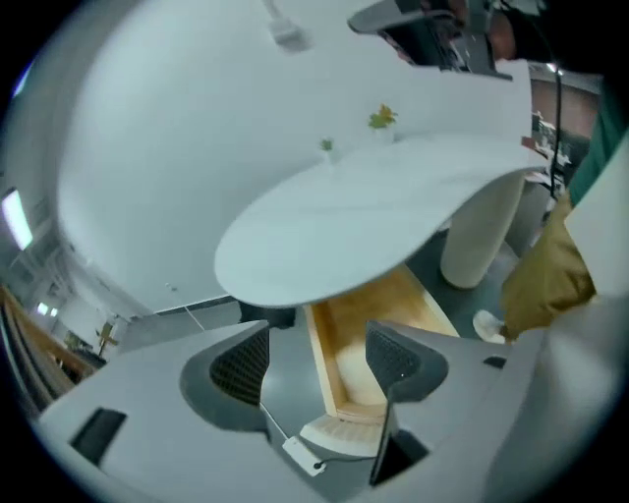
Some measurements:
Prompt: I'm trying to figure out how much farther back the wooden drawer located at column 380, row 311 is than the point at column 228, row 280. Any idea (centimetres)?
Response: About 9.4 cm

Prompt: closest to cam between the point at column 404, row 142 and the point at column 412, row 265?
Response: The point at column 404, row 142

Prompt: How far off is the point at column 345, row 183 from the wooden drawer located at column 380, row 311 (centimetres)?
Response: About 31.9 cm

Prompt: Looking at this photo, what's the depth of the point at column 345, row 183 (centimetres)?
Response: About 33.7 cm

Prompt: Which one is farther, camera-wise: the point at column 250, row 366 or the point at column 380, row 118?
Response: The point at column 380, row 118

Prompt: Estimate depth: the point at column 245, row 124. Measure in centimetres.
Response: About 47.3 cm

